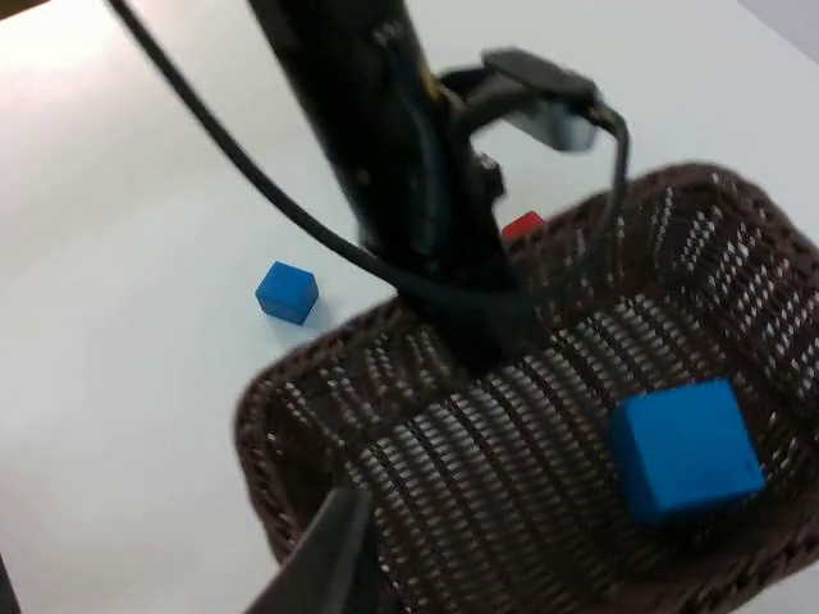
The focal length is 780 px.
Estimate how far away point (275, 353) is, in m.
0.521
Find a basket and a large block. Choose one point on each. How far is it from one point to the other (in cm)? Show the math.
Basket: pixel (320, 435), depth: about 44.8 cm
Large block: pixel (685, 450), depth: about 41.3 cm
Difference in the image plane: about 19.6 cm
Depth difference = 44.8 - 41.3 = 3.5 cm
Total distance = sqrt(difference in the image plane^2 + depth difference^2) = sqrt(19.6^2 + 3.5^2) = 19.9 cm
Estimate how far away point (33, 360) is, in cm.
52.1
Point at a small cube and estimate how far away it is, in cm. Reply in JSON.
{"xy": [287, 291], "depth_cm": 51.3}
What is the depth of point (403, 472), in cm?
46.9
